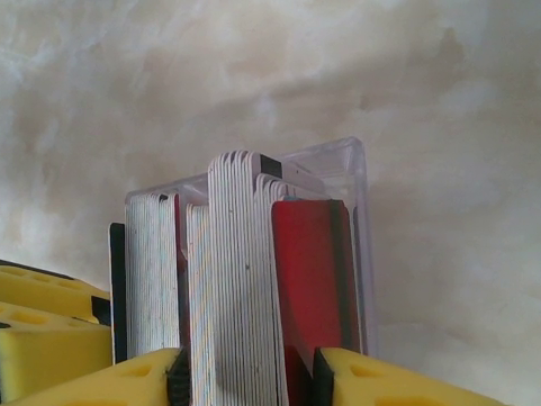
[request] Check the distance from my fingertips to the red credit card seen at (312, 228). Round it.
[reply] The gap between the jaw tips and the red credit card seen at (312, 228) is about 0.04 m.
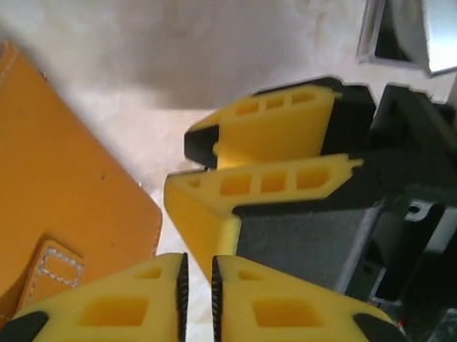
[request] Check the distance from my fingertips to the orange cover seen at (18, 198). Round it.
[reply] The gap between the jaw tips and the orange cover seen at (18, 198) is about 0.06 m.
